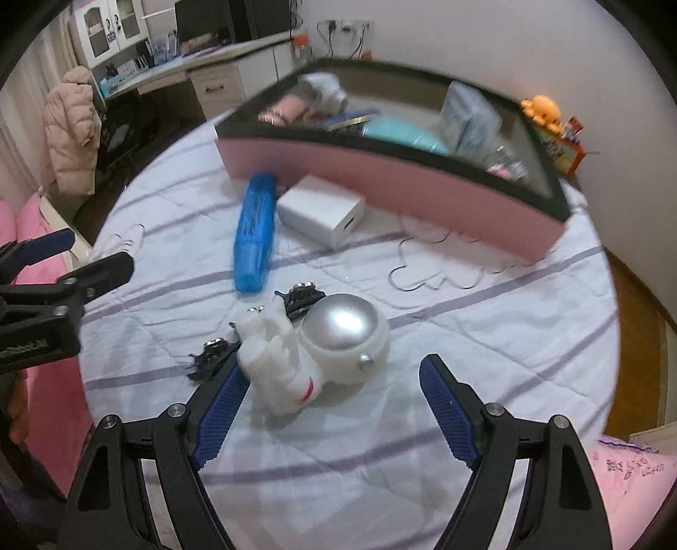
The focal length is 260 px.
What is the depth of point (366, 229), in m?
0.178
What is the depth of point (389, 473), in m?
0.106
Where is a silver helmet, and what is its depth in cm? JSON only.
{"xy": [326, 351], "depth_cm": 10.6}
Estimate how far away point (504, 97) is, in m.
0.212
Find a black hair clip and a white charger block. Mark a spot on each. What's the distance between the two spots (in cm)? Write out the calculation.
Black hair clip: at (296, 296), depth ≈ 14.7 cm
White charger block: at (322, 212), depth ≈ 16.2 cm
Difference in the image plane ≈ 5.5 cm
Depth difference = 16.2 - 14.7 = 1.5 cm
Total distance = sqrt(difference in the image plane^2 + depth difference^2) = sqrt(5.5^2 + 1.5^2) = 5.7 cm
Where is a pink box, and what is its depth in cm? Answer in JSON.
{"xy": [381, 186], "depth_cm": 17.0}
